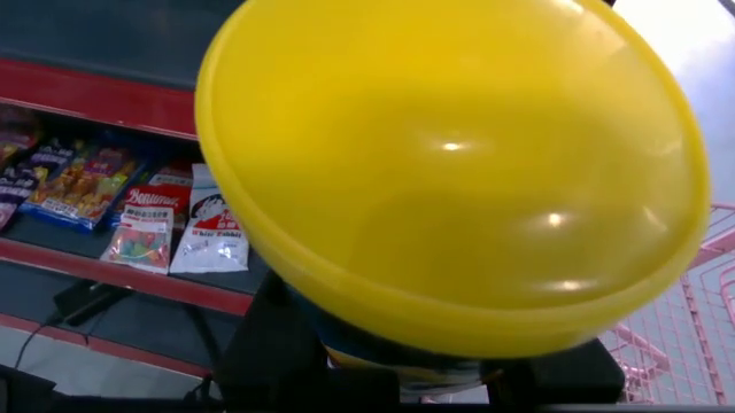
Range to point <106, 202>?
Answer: approx. 28 inches
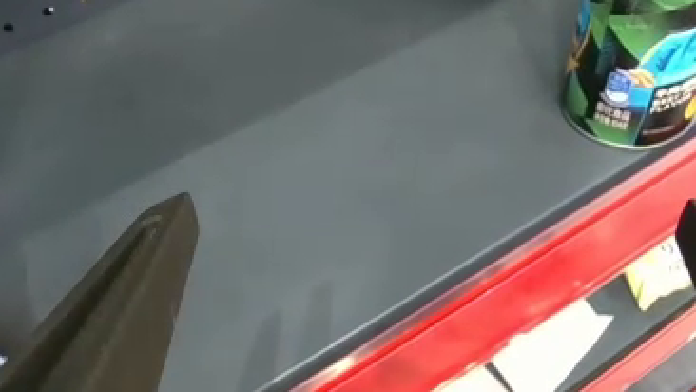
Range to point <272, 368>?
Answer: approx. 10 inches
